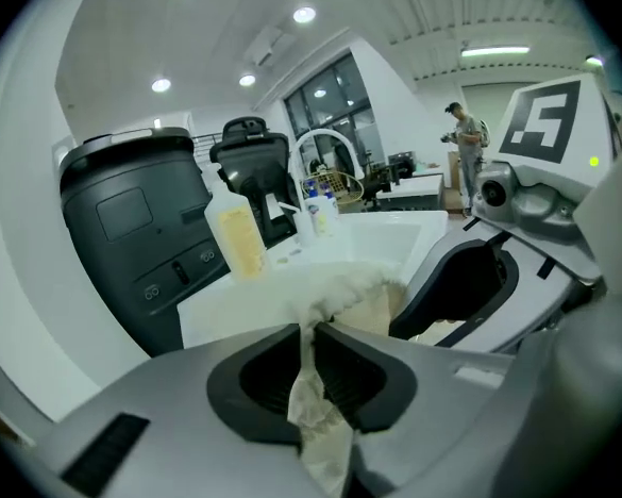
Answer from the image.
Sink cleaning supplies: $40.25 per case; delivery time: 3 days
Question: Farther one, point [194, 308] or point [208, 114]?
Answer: point [208, 114]

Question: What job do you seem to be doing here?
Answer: I seem to be handling a pale cloth-like item at a sink, perhaps washing or wiping.

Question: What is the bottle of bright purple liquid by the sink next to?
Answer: The liquid is yellowish, not purple.

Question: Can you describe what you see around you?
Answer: I see a white sink with a curved faucet in a bright indoor room, with bottles standing along its edge, including one holding yellowish liquid. My gripper is holding a pale, soft piece of material over the sink, and another gripper with a black-and-white marker is on the right. In the background there are large black objects, a desk, dark windows and a person standing.

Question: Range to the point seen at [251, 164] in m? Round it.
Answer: 0.9m

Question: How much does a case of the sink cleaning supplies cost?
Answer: A case costs $40.25.

